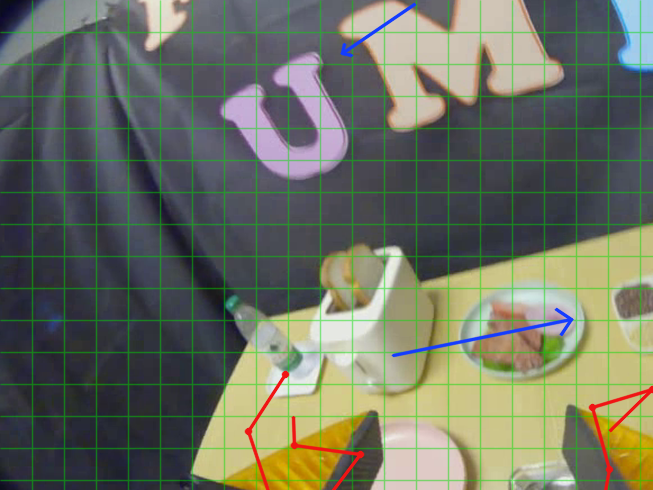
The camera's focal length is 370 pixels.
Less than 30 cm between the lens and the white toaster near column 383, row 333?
No.
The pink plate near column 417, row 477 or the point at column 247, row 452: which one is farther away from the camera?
The point at column 247, row 452.
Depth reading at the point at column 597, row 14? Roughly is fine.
40 cm.
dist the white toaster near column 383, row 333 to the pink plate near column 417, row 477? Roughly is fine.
24 cm.
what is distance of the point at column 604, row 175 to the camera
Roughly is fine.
56 cm.
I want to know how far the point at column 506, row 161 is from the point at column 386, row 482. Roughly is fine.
67 cm.
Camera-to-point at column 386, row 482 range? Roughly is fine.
40 cm.
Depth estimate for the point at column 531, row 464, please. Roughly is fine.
31 cm.
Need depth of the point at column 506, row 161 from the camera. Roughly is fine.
64 cm.
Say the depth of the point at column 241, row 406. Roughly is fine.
73 cm.
